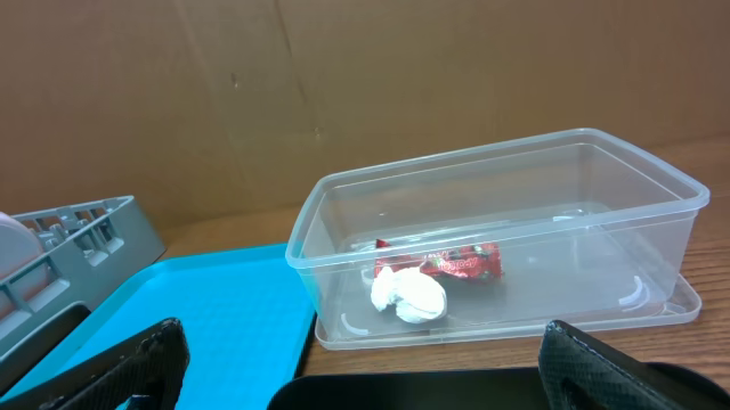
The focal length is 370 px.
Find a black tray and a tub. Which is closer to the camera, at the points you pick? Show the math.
Black tray: pixel (434, 392), depth ≈ 24.9 cm
Tub: pixel (639, 195), depth ≈ 32.7 cm
Depths: 24.9 < 32.7
Closer to the camera: black tray
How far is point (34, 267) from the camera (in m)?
0.428
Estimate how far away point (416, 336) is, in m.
0.326
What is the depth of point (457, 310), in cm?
31.4
